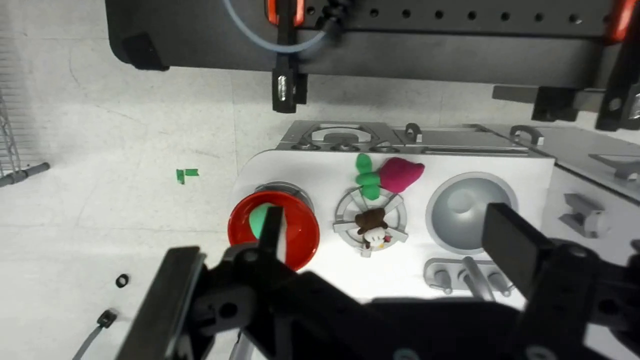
Checking: how far is the bowl at (304, 227) from my camera right now, in cm? A rough figure will do. Return JSON.
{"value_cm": 65}
Quick sanity check: the surface at (358, 242) more than 96 centimeters out from the camera? Return JSON.
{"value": false}
What depth does the camera see the surface at (35, 201) at, in cm? A rough figure will do. Return JSON.
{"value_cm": 122}
Can you see whether the surface at (620, 78) or the surface at (54, 251) is farther from the camera? Return JSON.
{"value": "surface at (54, 251)"}
Is the surface at (94, 130) less than 230 centimeters from the camera? Return JSON.
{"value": true}
Which is more close to camera, the surface at (96, 149) or the surface at (625, 20)? Return JSON.
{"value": "surface at (625, 20)"}
How far apart are the bowl at (304, 227) and the surface at (625, 20) in real space, point to point, in cm? A rough figure will do. Return JSON.
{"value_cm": 50}
